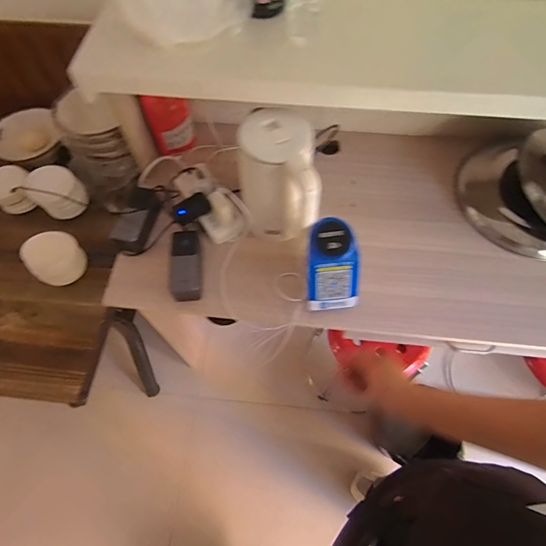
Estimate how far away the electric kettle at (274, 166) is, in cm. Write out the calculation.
Opposite edges: (268, 108), (286, 240)
Real span ≈ 24.2 cm
Span in pixels = √((286 - 268)² + (240 - 108)²) = 133 px
Focal length ≈ 370 px
Depth = focal length × real span / span in pixels = 370 × 24.2 / 133 = 67.3 cm
